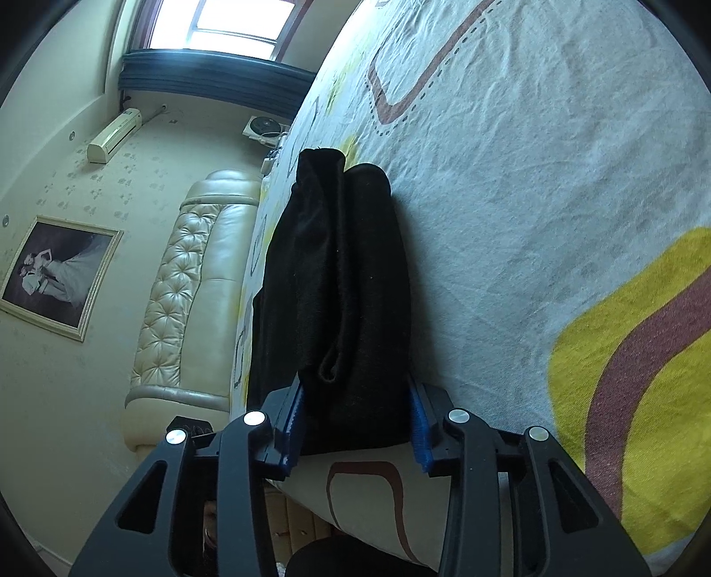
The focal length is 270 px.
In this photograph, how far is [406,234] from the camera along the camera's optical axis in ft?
0.488

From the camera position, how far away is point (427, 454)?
6.6cm

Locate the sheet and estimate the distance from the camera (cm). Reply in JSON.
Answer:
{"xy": [555, 177], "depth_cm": 6.9}

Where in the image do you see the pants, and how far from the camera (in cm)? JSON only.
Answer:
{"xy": [347, 284], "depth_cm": 10.7}

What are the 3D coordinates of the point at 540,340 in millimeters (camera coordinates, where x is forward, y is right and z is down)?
(71, 56, 13)

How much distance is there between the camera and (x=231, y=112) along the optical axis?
2152mm

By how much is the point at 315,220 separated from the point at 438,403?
0.102 meters

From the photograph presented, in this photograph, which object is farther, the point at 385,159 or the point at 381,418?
the point at 385,159

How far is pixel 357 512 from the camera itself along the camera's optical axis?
0.132 metres

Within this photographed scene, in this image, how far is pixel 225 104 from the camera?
210.6 cm

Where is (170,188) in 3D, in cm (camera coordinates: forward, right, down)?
(164.1, -148.3, -86.5)

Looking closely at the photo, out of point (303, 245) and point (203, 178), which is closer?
point (303, 245)

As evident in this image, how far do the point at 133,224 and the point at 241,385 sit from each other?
5.245ft

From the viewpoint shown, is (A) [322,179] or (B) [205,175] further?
(B) [205,175]

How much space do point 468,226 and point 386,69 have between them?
0.247 metres

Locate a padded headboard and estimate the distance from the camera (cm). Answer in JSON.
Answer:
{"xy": [190, 284], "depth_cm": 121.3}

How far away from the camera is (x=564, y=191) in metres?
0.066

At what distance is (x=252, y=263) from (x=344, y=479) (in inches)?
43.82

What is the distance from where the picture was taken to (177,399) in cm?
91.2

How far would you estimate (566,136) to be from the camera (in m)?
0.063
